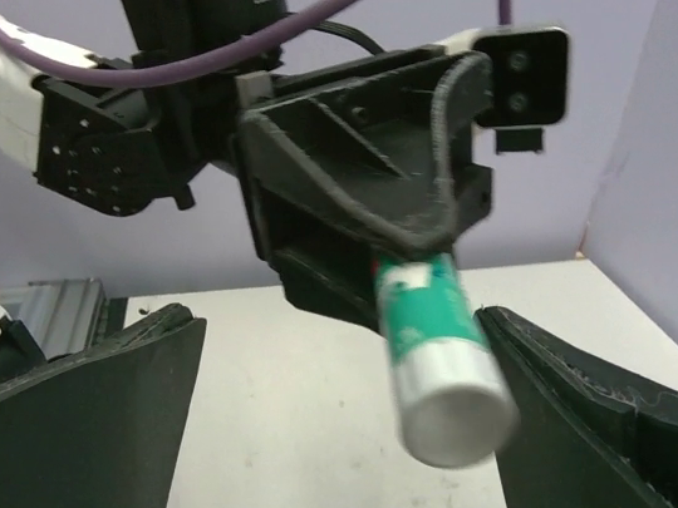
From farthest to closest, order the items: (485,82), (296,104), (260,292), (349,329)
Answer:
(260,292) → (349,329) → (485,82) → (296,104)

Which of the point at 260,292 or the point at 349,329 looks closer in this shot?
the point at 349,329

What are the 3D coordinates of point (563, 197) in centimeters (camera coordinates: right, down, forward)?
(34.8, -8.8, 84.0)

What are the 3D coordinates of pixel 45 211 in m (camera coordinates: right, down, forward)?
(-0.370, -0.054, 0.688)

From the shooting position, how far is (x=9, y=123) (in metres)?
0.28

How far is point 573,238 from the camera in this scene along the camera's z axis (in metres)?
0.89

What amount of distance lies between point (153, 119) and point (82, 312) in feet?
1.66

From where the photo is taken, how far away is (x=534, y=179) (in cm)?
81.2

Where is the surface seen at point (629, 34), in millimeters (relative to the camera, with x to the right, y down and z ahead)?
(387, -292, 712)

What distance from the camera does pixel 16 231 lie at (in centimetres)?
69.4

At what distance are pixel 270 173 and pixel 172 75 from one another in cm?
10.9

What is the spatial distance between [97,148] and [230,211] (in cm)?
47.0

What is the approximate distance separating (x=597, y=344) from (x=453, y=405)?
69.1cm

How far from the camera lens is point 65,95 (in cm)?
26.3

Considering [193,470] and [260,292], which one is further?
[260,292]

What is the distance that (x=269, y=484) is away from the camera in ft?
1.66

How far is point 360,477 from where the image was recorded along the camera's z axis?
51.7cm

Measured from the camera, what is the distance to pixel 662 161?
714 mm

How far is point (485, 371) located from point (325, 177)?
7.2 cm

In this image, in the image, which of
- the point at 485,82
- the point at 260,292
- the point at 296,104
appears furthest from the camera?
the point at 260,292

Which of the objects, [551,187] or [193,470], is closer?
[193,470]

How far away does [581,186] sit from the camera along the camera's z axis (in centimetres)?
83.5

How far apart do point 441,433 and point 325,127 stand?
108 millimetres
